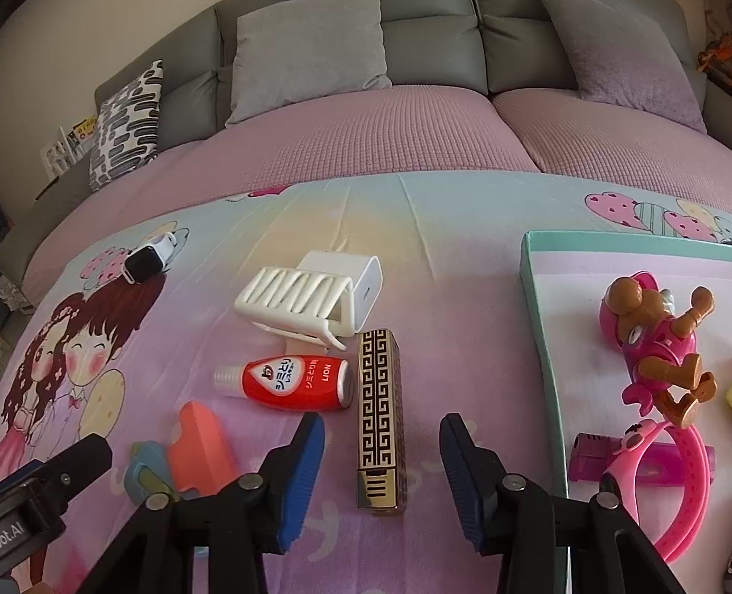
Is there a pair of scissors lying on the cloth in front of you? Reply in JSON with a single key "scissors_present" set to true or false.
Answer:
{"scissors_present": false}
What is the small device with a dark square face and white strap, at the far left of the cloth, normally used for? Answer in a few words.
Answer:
Telling the time on the wrist
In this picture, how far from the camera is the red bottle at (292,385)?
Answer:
13.8cm
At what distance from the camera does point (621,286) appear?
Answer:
10.7cm
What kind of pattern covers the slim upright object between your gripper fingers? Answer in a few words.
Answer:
A gold and black Greek key pattern
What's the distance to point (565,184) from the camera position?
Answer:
23.8cm
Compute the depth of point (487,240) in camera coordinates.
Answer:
19.8cm
